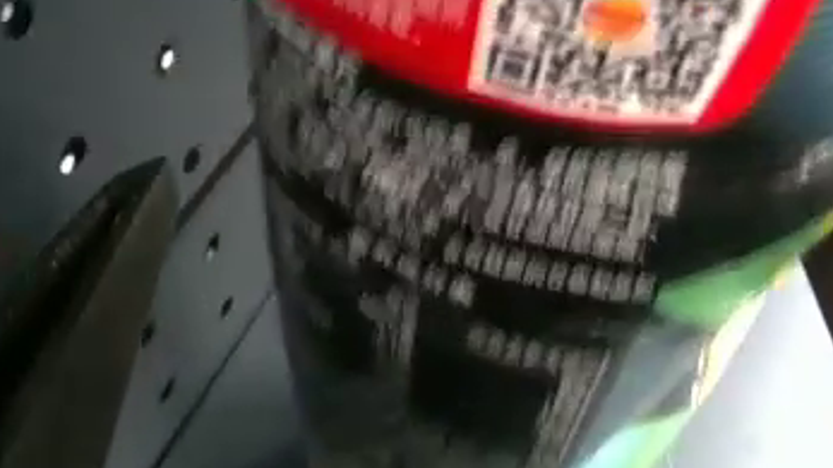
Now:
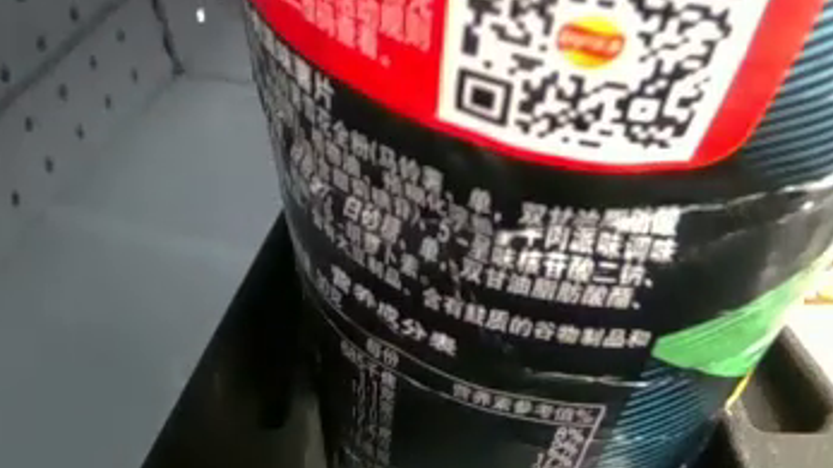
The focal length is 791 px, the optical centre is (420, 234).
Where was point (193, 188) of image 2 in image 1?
hidden
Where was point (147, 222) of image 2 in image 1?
hidden
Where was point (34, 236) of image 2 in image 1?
hidden
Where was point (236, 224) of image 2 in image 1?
hidden
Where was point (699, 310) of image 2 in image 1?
on the gripper
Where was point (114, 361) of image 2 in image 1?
hidden
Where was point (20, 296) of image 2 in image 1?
hidden
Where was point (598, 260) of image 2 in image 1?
moved
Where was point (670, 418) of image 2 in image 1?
on the gripper
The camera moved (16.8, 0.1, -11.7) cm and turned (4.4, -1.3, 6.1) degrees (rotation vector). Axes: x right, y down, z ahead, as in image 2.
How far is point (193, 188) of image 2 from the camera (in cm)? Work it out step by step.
Match in image 1: hidden, so can't triangulate
Depth: about 36.7 cm
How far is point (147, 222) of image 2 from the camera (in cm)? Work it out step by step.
Match in image 1: hidden, so can't triangulate
Depth: about 35.0 cm
